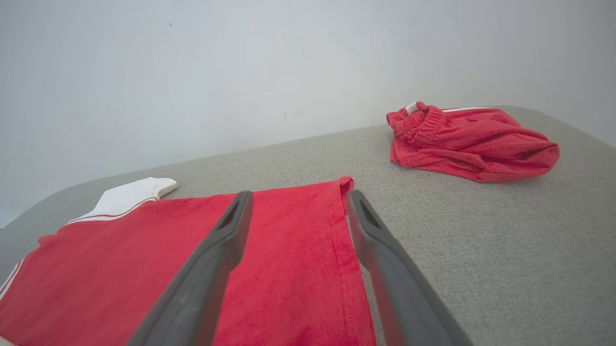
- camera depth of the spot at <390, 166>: 11.1 in
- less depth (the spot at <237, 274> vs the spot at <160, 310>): The spot at <160, 310>
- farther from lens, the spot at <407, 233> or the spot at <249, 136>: The spot at <249, 136>
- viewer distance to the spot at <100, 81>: 21.1 in
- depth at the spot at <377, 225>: 3.4 in
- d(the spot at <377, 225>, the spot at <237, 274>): 6.1 in
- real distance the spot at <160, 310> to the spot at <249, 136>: 22.1 in
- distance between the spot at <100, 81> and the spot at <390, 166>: 26.3 in
